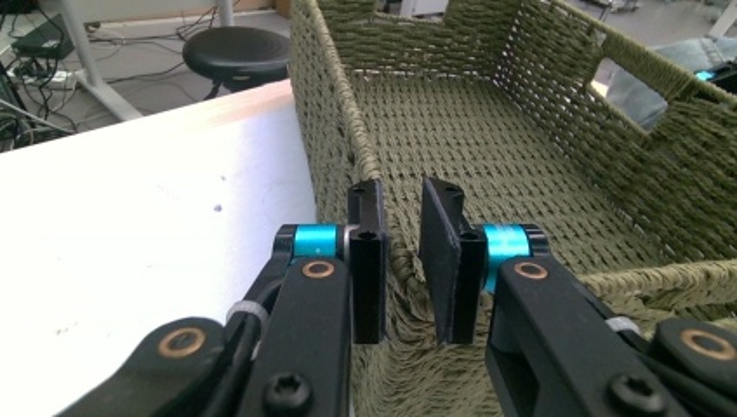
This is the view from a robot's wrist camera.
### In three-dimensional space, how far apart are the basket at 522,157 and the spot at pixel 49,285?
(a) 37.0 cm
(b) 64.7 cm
(a)

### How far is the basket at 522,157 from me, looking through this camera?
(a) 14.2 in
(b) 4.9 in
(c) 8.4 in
(a)

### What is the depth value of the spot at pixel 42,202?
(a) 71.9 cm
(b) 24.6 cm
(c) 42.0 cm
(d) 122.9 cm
(b)

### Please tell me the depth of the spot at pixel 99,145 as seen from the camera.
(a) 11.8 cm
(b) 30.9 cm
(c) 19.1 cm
(b)

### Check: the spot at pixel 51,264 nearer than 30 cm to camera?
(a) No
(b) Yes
(b)

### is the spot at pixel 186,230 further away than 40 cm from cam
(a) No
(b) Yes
(a)

